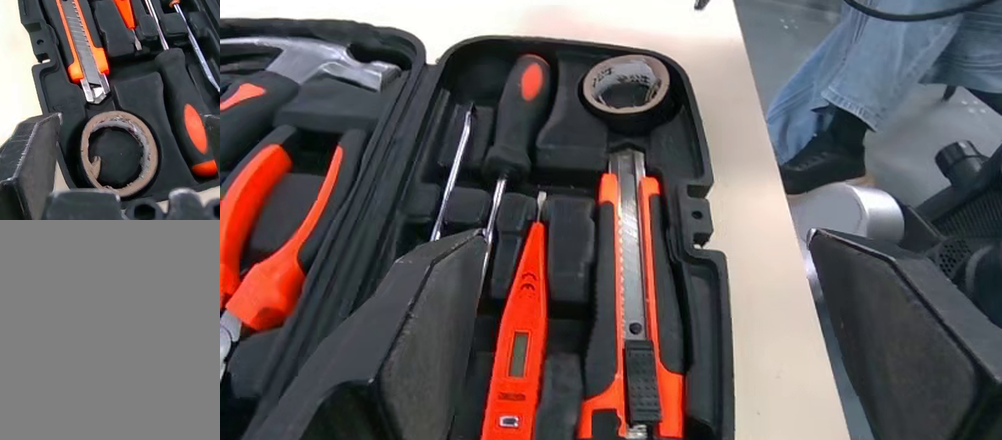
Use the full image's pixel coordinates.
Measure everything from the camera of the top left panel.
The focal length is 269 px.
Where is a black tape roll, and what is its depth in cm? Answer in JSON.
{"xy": [119, 153], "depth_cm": 17.4}
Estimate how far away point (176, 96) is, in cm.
18.4
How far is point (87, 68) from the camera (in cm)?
19.3
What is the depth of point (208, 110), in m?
0.181
